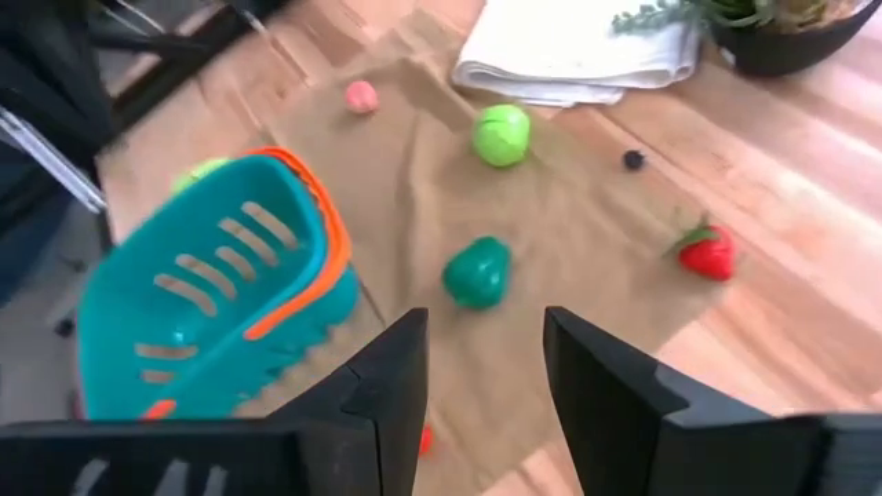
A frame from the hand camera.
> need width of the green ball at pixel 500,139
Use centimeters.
~5 cm
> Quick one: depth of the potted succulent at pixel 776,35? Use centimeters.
~30 cm
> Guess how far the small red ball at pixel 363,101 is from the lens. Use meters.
~0.47 m
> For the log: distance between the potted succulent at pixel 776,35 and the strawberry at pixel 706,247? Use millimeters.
~152 mm
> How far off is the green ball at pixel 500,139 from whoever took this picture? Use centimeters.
~37 cm
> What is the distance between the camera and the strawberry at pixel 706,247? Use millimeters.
~283 mm
